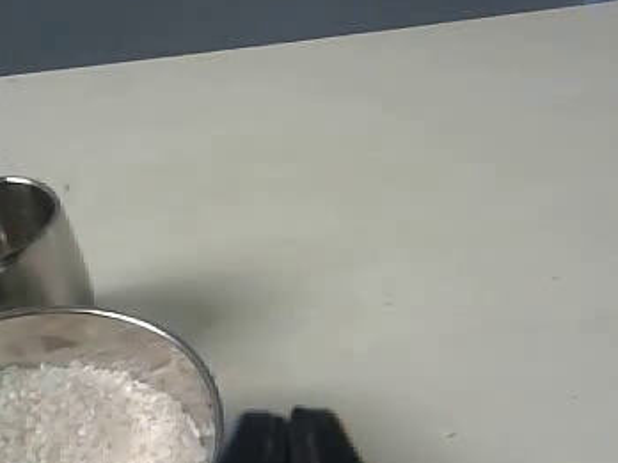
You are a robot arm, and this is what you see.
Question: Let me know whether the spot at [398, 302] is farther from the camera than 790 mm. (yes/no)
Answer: No

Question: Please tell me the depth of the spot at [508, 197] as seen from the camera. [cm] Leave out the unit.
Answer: 46.8

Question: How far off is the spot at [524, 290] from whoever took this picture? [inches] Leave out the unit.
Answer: 16.0

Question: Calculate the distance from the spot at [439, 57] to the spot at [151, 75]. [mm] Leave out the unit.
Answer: 205

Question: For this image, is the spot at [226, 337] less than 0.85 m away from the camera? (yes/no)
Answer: Yes

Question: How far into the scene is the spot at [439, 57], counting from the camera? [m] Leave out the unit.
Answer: 0.619

